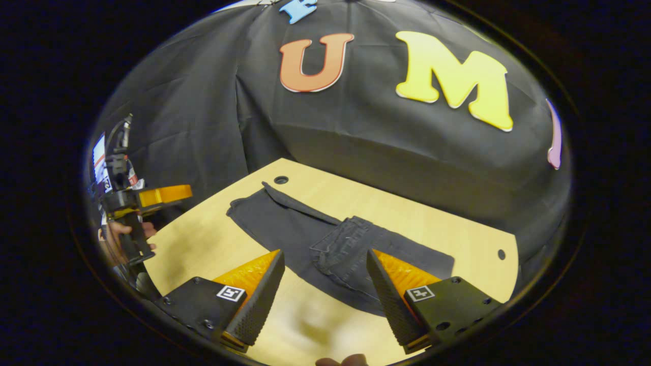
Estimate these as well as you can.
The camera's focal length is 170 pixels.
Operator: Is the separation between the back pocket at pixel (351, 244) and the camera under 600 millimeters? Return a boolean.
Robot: true
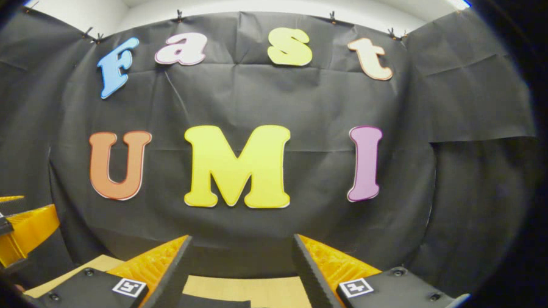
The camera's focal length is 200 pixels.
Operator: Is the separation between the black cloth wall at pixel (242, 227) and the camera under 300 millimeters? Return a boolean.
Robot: false
